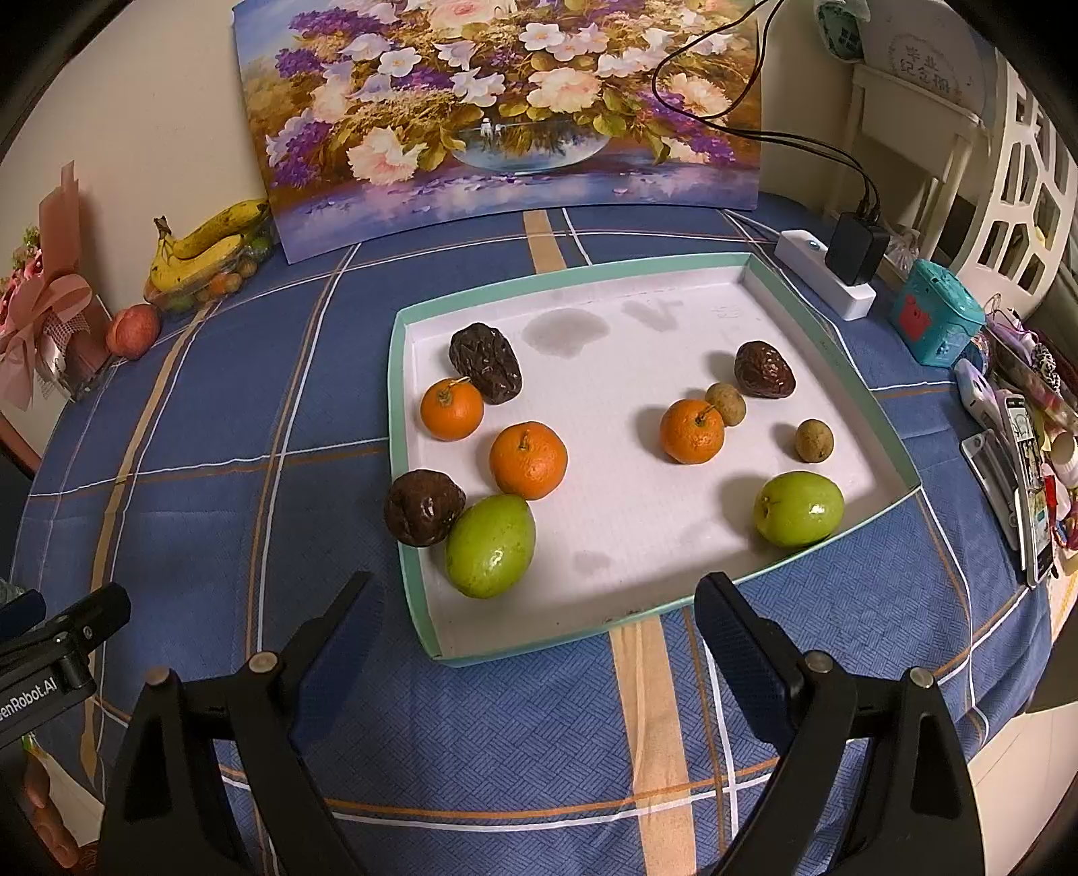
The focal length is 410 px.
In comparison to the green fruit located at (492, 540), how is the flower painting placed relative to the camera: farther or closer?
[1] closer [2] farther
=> 2
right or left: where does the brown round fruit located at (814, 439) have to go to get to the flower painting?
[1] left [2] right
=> 1
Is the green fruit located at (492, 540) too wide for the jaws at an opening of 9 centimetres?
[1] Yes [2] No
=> 2
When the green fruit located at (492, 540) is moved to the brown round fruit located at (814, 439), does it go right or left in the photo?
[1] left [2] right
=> 2
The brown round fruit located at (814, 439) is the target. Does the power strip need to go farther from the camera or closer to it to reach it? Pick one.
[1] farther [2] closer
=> 2
